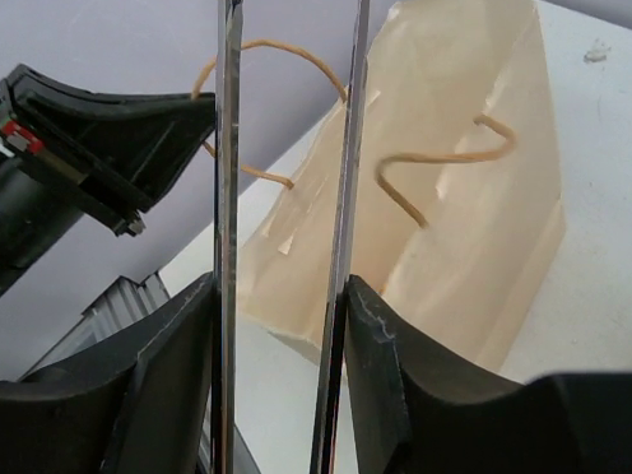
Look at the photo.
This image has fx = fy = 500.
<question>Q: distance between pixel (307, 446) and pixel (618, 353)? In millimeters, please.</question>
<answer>~335 mm</answer>
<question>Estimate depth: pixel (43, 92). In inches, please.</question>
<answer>The depth is 10.2 in.</answer>
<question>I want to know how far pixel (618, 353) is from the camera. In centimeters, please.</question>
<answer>Somewhere near 47.6 cm.</answer>
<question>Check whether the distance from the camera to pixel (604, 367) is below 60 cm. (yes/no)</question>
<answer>Yes</answer>
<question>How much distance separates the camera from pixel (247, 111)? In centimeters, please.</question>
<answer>Depth: 78.0 cm.</answer>
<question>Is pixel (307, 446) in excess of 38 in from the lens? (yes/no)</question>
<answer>No</answer>
